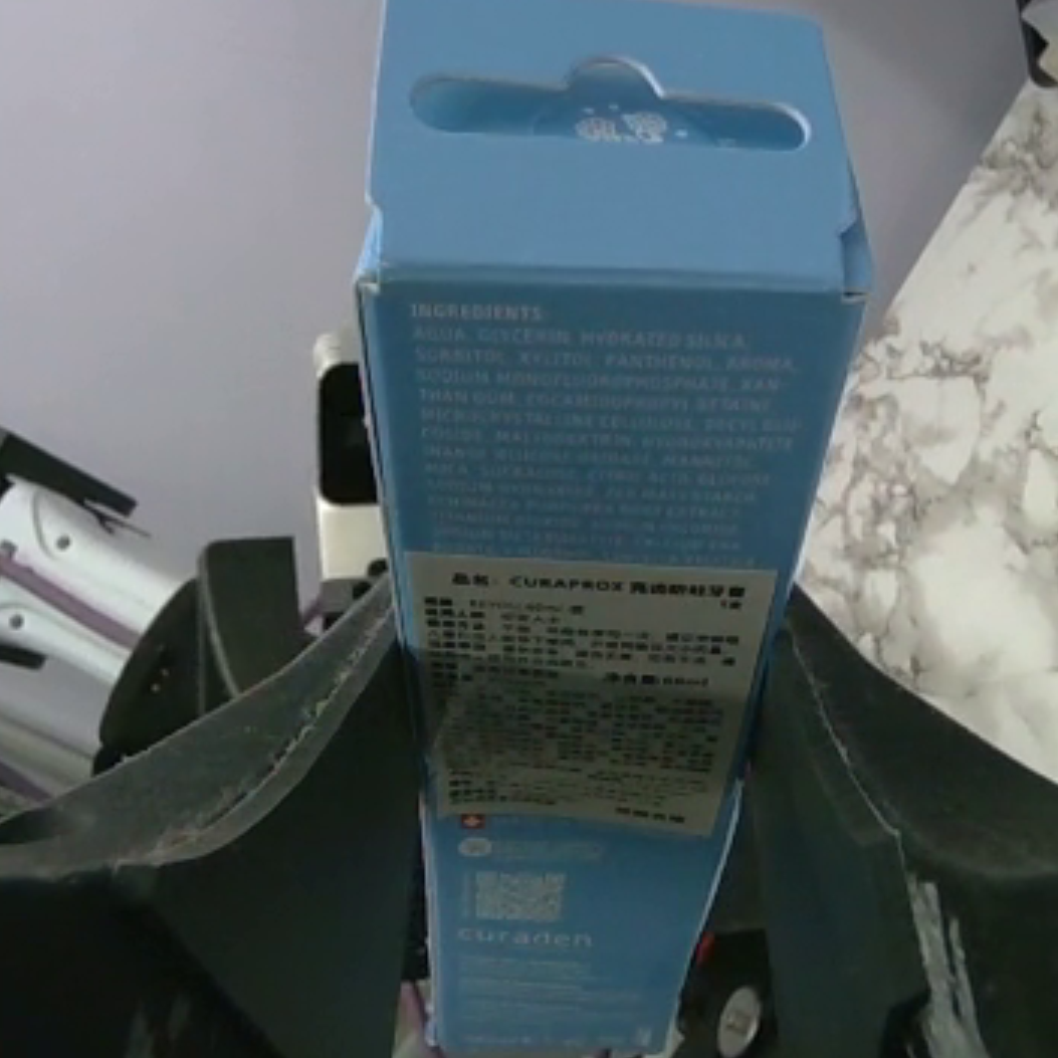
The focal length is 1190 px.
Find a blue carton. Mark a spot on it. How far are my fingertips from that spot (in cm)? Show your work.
Where the fingertips would meet: at (589, 600), depth: about 14.9 cm
Blue carton: at (613, 284), depth: about 8.1 cm
Forward = object depth - fingertip depth = 8.1 - 14.9 = -6.8 cm
Right of the fingertips: about 0.4 cm
Down from the fingertips: about -3.1 cm
Total distance = sqrt(forward^2 + right^2 + down^2) = sqrt((-6.8)^2 + 0.4^2 + (-3.1)^2) = 7.5 cm
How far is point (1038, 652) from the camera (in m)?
0.43
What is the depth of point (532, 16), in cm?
9.6
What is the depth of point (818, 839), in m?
0.07
